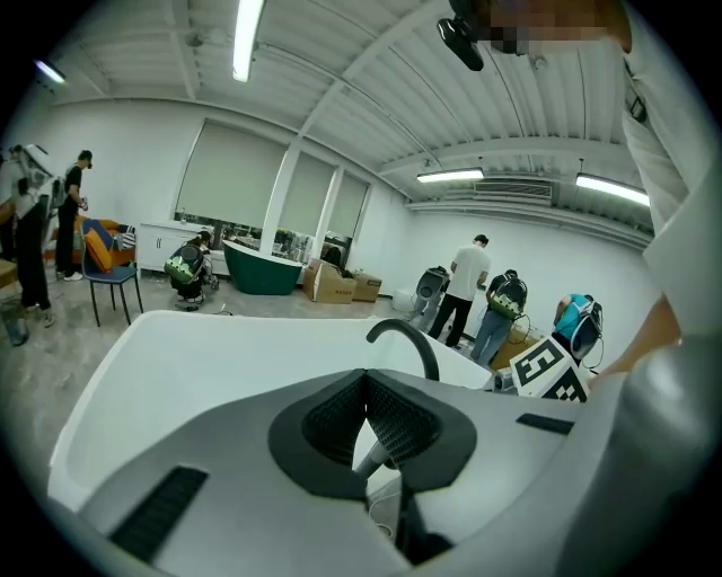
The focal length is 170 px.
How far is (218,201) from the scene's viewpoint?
6.767ft

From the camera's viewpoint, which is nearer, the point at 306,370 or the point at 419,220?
the point at 306,370

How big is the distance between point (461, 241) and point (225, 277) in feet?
14.926

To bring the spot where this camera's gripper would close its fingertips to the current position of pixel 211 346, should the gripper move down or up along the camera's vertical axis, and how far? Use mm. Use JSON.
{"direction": "down", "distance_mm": 177}

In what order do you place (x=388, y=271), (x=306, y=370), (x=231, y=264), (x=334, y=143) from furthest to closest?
(x=388, y=271) > (x=334, y=143) > (x=231, y=264) > (x=306, y=370)

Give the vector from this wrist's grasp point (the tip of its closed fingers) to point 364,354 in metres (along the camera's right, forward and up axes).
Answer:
(0.011, 0.937, -0.376)

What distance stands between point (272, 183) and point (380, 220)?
2.408 meters

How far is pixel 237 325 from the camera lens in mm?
600

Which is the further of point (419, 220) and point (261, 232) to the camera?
point (419, 220)

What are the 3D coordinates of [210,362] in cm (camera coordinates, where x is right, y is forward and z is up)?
(-59.6, 50.5, -29.5)

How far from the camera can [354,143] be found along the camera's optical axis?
2.502 meters

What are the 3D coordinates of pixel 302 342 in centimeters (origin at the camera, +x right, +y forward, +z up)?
(-28.6, 77.9, -26.5)

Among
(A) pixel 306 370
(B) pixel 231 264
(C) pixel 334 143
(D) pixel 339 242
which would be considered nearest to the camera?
(A) pixel 306 370

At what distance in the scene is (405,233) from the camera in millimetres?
4333

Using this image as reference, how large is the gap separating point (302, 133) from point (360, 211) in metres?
1.902

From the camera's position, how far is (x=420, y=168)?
2718 millimetres

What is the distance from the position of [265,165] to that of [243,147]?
0.498m

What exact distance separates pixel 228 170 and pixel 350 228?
8.300 ft

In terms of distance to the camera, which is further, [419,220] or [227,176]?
[419,220]

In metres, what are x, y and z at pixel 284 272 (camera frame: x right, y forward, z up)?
(-1.137, 2.378, 0.230)

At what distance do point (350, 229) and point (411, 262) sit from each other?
5.808 feet

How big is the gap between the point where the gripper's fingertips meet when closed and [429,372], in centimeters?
17.6

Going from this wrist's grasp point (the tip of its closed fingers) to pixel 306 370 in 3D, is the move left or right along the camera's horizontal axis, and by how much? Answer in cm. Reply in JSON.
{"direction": "left", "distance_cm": 28.8}

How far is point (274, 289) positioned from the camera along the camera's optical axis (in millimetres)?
2408

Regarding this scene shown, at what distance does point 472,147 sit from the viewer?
1.620 m

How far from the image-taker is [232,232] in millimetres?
2399

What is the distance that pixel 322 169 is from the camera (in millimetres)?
2823
